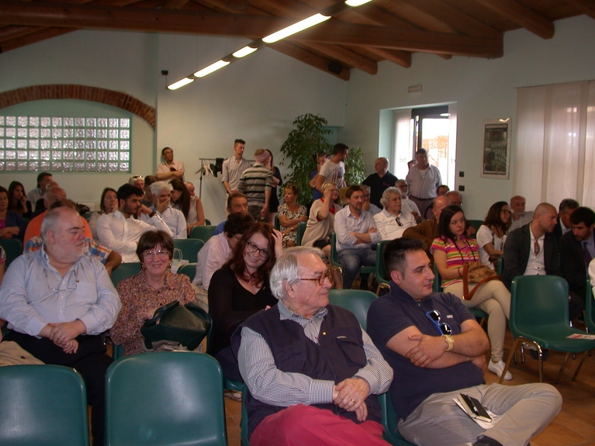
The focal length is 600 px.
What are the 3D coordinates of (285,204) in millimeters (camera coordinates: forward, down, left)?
(7427, -229, 153)

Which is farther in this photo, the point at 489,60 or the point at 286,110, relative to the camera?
the point at 286,110

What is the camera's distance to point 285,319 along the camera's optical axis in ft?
8.11

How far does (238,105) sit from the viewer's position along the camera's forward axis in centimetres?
1175

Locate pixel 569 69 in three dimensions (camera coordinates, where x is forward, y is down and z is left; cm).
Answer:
(728, -186, -329)

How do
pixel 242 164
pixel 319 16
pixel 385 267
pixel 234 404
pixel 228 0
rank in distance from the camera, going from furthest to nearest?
1. pixel 242 164
2. pixel 228 0
3. pixel 319 16
4. pixel 234 404
5. pixel 385 267

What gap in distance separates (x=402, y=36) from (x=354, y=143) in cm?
397

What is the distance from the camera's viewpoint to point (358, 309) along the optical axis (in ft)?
10.9

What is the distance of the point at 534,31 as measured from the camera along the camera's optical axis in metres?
7.45

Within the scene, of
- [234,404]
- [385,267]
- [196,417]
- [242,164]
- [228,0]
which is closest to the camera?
[196,417]

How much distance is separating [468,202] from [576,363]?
4.29m

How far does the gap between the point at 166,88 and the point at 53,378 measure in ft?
31.5

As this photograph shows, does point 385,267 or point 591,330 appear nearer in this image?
point 385,267

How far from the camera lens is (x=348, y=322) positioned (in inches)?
102

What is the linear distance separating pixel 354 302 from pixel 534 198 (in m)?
5.40

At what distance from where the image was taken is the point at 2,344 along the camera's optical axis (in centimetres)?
267

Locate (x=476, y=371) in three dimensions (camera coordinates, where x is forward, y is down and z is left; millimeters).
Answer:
(2777, 687, -827)

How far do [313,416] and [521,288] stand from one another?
2.52 metres

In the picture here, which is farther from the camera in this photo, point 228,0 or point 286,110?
point 286,110

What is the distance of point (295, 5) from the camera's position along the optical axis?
31.6 feet

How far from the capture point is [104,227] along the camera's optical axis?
202 inches

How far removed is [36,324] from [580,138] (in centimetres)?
661

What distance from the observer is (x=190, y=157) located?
11.4m
